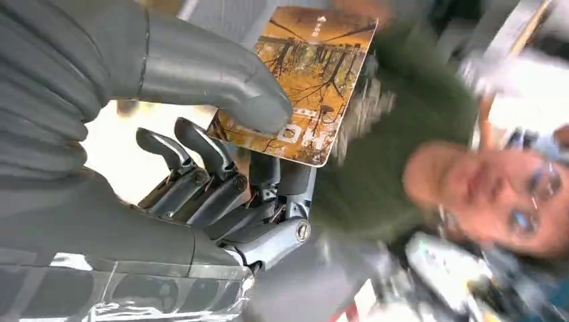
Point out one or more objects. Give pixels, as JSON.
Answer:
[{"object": "card", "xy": [302, 80]}]

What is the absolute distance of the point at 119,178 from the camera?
1.465 feet

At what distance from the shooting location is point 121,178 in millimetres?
450
